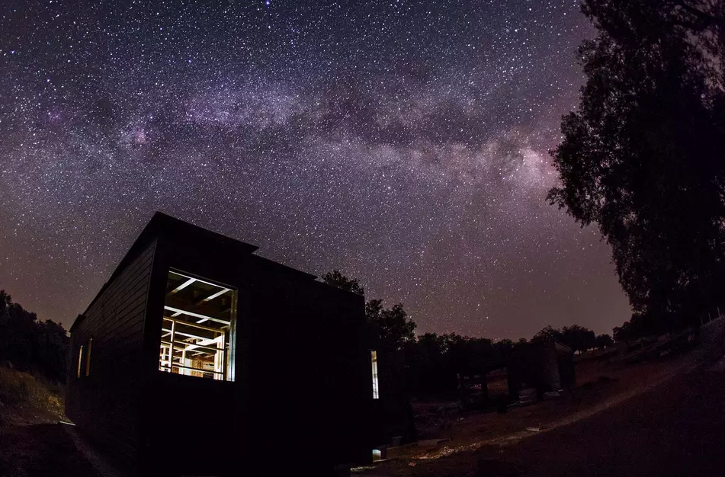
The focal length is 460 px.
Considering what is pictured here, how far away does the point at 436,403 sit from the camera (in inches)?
1504

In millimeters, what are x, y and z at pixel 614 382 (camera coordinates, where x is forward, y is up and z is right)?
(28429, -8580, 14948)

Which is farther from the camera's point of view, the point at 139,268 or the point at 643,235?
the point at 643,235

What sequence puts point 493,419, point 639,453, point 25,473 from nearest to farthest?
point 25,473 → point 639,453 → point 493,419

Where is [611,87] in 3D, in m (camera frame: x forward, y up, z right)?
(16.44, 5.22, 8.57)

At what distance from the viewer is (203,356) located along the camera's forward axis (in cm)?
1893

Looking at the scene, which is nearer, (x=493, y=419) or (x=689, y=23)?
(x=689, y=23)

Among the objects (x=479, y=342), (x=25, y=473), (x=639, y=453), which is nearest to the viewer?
(x=25, y=473)

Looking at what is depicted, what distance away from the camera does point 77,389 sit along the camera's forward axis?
62.2ft

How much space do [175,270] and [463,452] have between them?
11379mm

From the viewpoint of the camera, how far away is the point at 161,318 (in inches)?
417

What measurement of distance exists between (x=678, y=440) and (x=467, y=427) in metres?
13.7

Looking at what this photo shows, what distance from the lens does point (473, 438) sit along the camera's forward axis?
21038 millimetres

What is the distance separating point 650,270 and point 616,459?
9.30 metres

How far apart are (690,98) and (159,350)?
55.7 ft

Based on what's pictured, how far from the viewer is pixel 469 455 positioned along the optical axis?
49.3 feet

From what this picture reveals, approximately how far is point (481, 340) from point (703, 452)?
60202 mm

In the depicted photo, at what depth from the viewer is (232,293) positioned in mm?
12557

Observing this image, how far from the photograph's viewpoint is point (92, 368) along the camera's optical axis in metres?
15.7

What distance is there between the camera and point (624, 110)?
52.8ft

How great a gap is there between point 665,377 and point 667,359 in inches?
464

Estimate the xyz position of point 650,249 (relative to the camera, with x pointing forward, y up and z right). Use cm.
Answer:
(1642, -38, 986)

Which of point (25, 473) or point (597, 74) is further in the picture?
point (597, 74)
